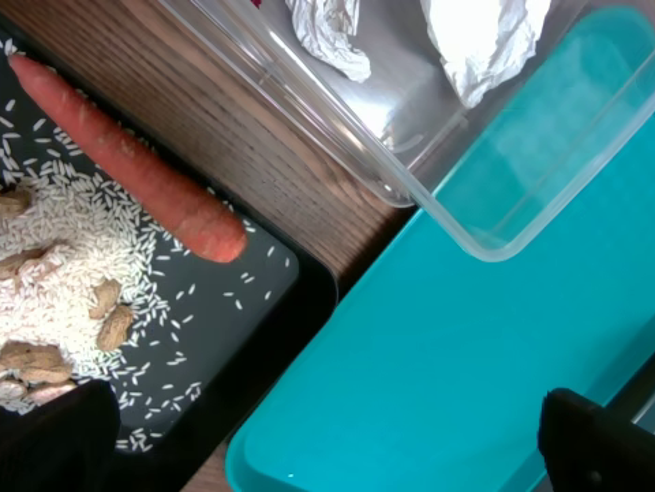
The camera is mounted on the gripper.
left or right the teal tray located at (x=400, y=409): right
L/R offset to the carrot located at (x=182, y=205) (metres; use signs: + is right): -0.071
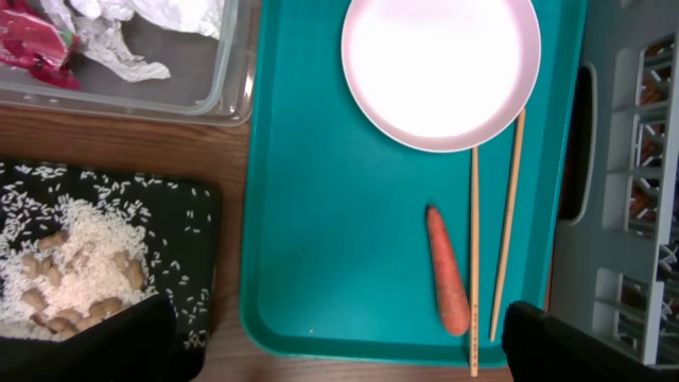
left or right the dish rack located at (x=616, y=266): right
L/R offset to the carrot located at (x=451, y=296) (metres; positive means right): 0.106
